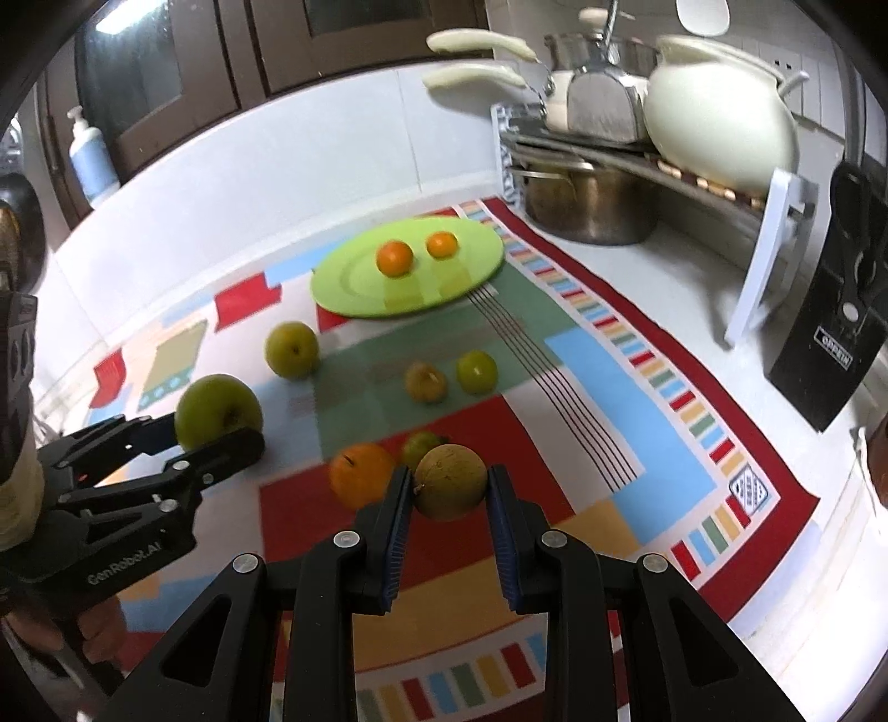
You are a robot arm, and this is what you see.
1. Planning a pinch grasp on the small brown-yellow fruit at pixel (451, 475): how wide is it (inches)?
roughly 0.9 inches
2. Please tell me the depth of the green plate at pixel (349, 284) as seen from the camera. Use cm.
roughly 36.4 centimetres
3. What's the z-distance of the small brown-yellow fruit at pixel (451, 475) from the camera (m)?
roughly 0.106 metres
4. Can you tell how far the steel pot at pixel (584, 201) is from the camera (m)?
roughly 0.333 metres
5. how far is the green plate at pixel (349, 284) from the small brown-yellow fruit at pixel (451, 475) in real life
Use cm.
roughly 31.4 centimetres
